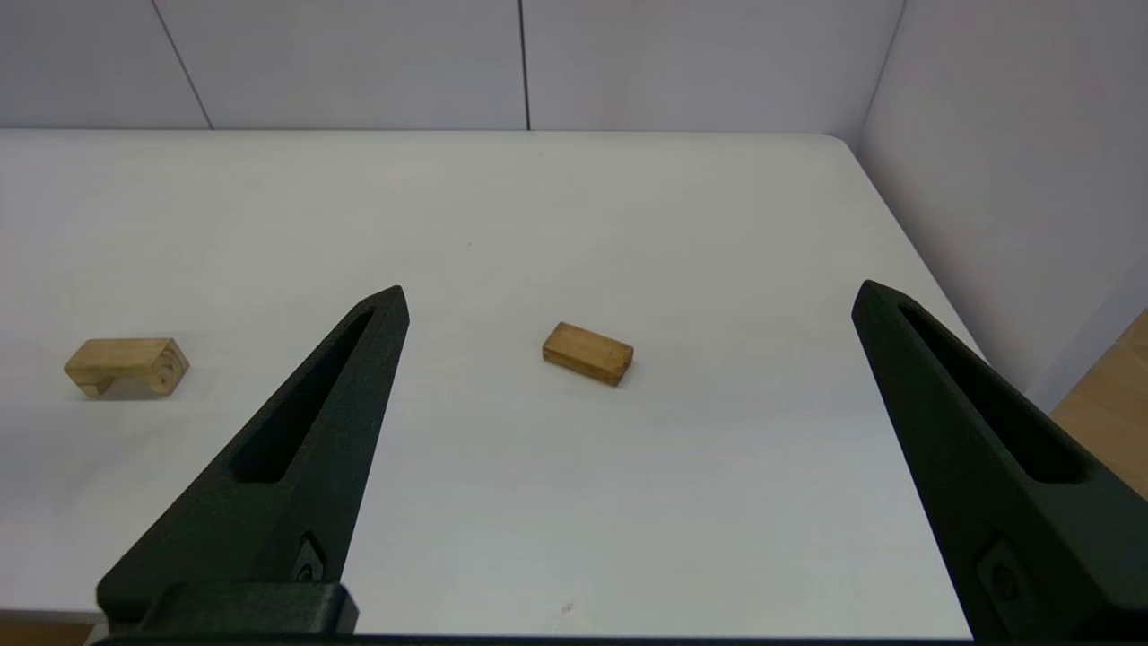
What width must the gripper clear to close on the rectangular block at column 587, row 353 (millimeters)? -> 34 mm
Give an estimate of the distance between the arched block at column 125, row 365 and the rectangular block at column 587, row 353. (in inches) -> 13.0 in
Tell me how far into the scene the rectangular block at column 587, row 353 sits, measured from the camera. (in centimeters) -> 43.5 cm
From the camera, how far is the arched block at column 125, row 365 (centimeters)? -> 40.9 cm
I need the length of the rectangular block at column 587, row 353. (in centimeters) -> 6.7 cm
